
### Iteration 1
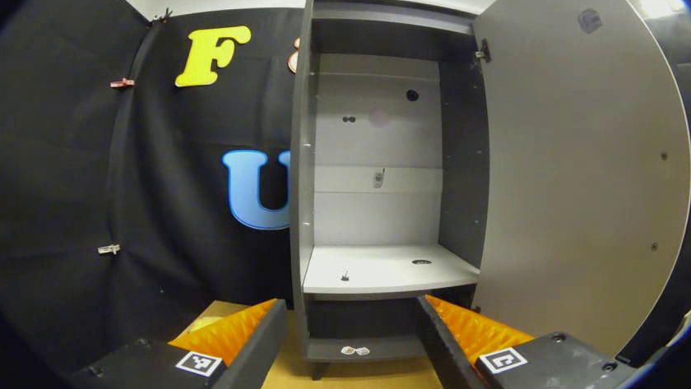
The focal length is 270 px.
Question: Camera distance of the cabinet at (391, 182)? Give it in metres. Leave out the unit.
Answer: 0.743

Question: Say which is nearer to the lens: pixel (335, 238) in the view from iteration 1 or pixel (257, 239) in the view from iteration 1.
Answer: pixel (335, 238) in the view from iteration 1

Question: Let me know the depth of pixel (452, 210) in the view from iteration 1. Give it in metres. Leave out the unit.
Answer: 0.673


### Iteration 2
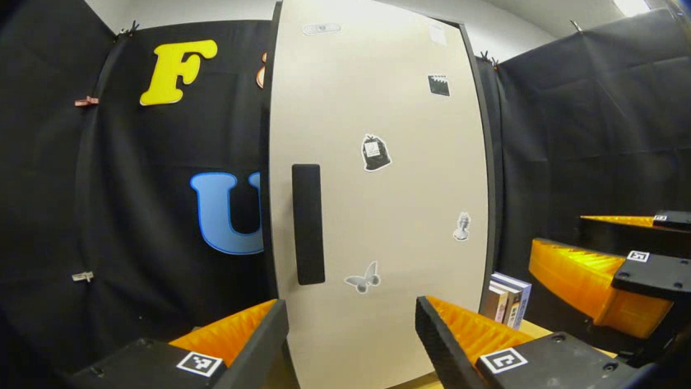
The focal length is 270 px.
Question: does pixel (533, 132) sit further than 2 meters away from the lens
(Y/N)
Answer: N

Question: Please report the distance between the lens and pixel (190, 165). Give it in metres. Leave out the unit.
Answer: 0.791

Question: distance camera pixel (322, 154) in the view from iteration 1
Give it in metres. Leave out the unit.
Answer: 0.729


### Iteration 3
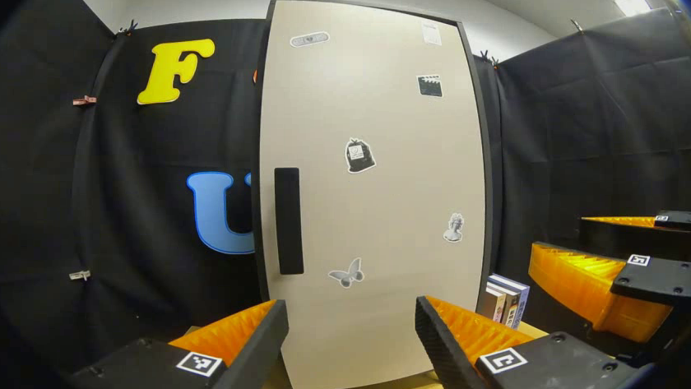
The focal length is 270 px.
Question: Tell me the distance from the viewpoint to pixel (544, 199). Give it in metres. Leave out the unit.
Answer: 1.075

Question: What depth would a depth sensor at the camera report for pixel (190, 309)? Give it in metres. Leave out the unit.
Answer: 0.780

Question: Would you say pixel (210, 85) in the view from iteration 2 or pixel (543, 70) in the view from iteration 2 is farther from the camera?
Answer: pixel (543, 70) in the view from iteration 2

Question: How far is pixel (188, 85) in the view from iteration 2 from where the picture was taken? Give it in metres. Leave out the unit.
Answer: 0.769

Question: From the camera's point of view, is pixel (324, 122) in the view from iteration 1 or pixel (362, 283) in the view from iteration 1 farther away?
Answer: pixel (324, 122) in the view from iteration 1

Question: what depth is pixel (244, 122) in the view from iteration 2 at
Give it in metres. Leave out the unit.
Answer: 0.852

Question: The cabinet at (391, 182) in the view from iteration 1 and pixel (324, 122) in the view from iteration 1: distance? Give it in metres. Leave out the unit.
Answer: 0.275

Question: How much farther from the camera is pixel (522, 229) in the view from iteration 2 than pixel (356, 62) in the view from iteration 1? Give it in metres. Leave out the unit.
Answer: 0.469

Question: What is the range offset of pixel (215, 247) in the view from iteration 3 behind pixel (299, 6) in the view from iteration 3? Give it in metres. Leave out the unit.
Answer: 0.460

